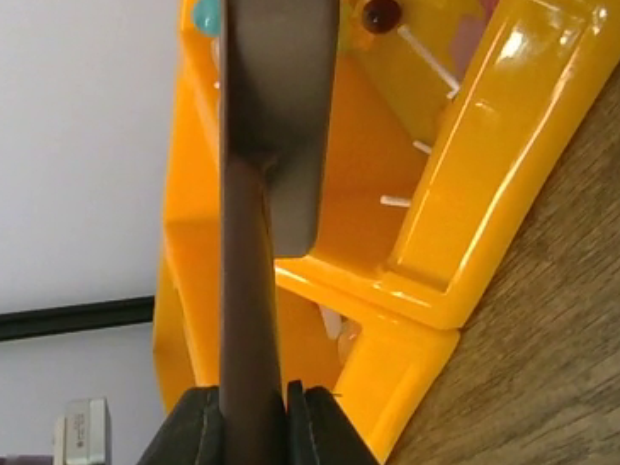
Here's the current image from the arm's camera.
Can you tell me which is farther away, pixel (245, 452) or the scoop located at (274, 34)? scoop located at (274, 34)
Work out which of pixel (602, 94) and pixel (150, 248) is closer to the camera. pixel (602, 94)
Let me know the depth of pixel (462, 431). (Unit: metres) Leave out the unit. 0.263
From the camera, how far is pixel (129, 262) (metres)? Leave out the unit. 0.855
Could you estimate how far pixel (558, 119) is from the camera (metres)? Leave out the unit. 0.168
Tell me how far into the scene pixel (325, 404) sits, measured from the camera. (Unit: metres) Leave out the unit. 0.085
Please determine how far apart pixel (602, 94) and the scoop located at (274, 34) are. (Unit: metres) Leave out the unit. 0.104
